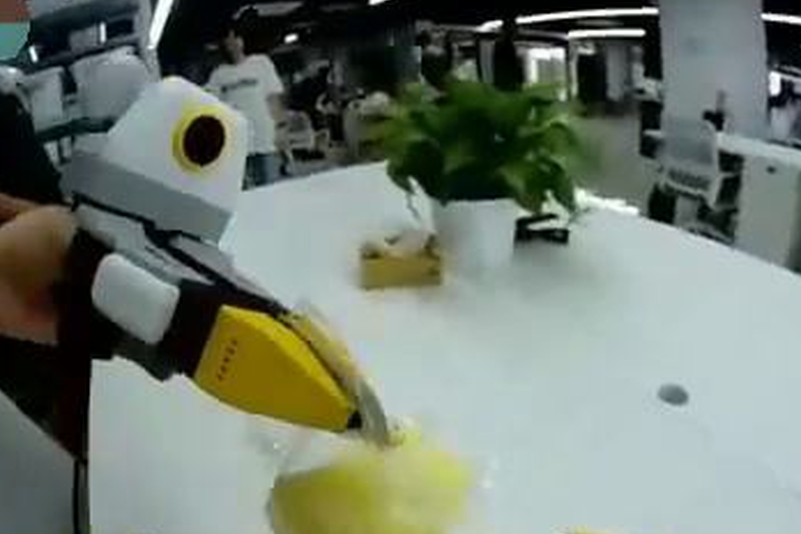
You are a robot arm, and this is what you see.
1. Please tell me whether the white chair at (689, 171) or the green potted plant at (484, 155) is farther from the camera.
The white chair
